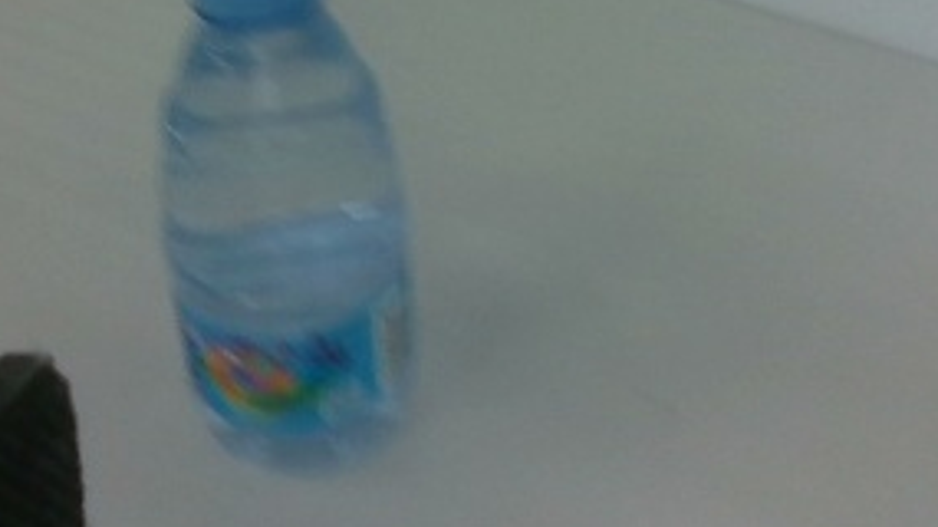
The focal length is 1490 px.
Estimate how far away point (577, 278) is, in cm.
48.5
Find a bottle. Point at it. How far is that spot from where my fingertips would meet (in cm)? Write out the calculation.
Where the fingertips would meet: pixel (526, 452), depth ~ 11.9 cm
Bottle: pixel (281, 186), depth ~ 35.9 cm
Forward = object depth - fingertip depth = 35.9 - 11.9 = 24.0 cm
Right of the fingertips ~ -4.6 cm
Down from the fingertips ~ 0.0 cm
Total distance = sqrt(forward**2 + right**2 + down**2) = sqrt(24.0**2 + (-4.6)**2 + 0.0**2) = 24.4 cm
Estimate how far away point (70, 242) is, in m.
0.507
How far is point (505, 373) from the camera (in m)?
0.454
